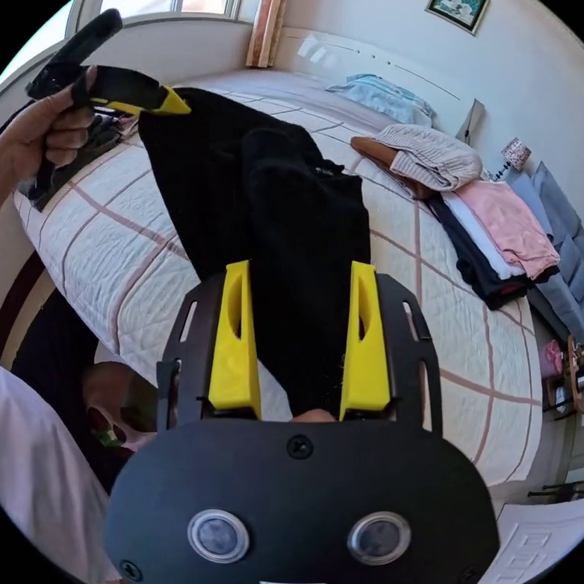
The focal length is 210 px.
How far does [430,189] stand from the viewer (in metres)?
0.436

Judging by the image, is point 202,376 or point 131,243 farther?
point 131,243

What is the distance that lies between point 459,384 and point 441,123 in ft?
7.426

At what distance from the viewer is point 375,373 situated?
6.5 centimetres

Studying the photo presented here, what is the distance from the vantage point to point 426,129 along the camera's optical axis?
47.0 centimetres

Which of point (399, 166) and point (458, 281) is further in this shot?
point (399, 166)

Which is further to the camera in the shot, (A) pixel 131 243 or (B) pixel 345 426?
(A) pixel 131 243

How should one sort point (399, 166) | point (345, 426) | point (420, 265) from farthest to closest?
1. point (399, 166)
2. point (420, 265)
3. point (345, 426)

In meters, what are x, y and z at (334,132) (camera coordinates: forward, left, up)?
(0.615, -0.144, 0.576)

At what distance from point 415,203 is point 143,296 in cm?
62.6

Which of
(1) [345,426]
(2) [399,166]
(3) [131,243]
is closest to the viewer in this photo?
(1) [345,426]

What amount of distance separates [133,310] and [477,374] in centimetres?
53.9

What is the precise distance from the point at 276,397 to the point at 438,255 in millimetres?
427

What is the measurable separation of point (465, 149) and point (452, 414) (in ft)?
2.324

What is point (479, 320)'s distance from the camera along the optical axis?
1.036ft

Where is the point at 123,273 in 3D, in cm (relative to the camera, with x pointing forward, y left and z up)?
(24.1, 23.8, 2.5)

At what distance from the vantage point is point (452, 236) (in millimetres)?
415

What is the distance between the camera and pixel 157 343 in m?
0.224

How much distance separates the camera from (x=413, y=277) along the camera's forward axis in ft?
1.087

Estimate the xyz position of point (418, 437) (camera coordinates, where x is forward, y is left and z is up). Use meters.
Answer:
(0.043, -0.034, -0.041)

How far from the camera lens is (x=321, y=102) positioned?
0.862 m

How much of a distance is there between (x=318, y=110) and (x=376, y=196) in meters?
0.707

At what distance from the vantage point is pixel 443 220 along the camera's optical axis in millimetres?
437
